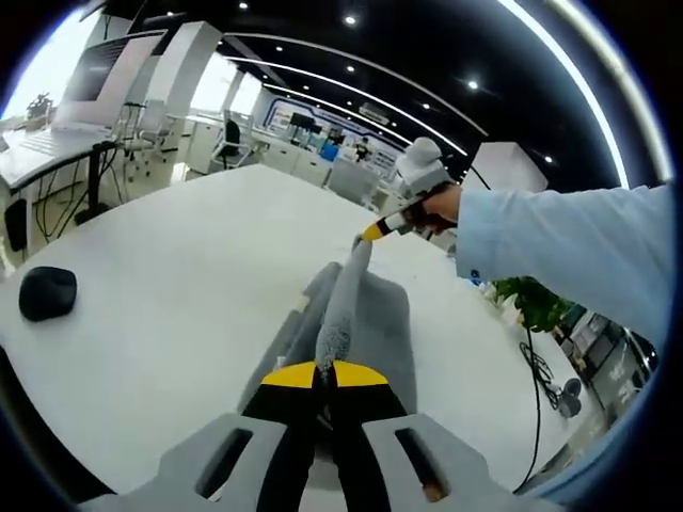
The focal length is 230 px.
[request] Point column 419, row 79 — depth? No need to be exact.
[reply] 9 feet
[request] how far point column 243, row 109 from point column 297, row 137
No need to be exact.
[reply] 7 feet
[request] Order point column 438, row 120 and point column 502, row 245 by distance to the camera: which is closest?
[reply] point column 502, row 245
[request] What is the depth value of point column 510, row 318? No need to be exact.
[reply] 2 feet
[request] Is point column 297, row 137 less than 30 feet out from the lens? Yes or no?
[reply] yes
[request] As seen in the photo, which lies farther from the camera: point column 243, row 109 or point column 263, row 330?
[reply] point column 243, row 109
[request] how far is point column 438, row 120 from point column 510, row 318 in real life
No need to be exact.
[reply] 17 feet
